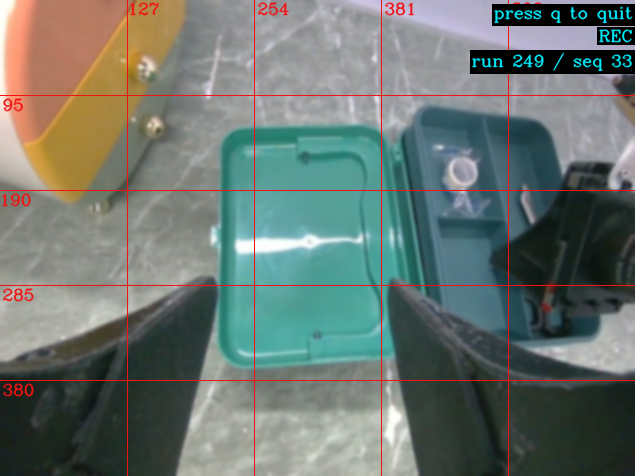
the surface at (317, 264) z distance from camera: 34.6 cm
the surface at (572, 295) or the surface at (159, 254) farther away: the surface at (159, 254)
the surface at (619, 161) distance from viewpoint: 23.2 cm
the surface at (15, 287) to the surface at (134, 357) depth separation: 26.5 cm
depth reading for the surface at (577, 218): 23.9 cm
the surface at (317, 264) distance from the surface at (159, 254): 16.5 cm
